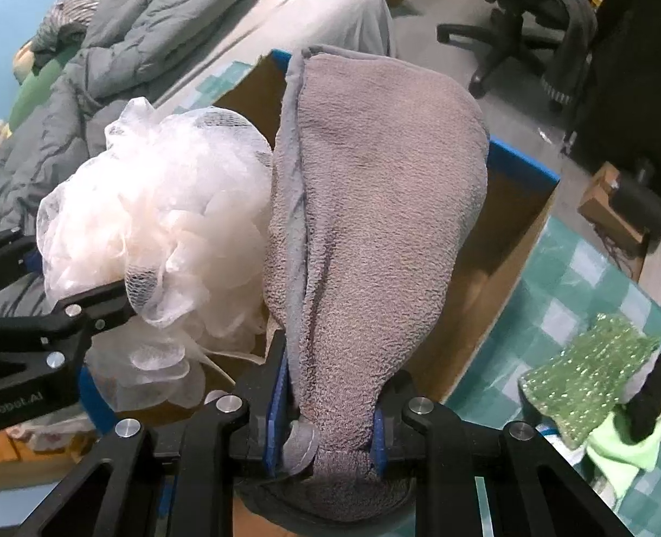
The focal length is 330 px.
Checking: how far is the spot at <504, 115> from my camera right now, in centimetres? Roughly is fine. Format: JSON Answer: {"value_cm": 101}
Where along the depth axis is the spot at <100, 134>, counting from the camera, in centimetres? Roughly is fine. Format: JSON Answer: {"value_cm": 69}
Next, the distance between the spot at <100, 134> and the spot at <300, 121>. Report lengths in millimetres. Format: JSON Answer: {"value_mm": 881}
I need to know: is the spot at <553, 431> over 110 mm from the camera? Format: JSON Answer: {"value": true}
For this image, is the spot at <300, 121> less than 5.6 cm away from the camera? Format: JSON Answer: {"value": false}
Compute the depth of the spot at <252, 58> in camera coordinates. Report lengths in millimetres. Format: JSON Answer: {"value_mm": 717}
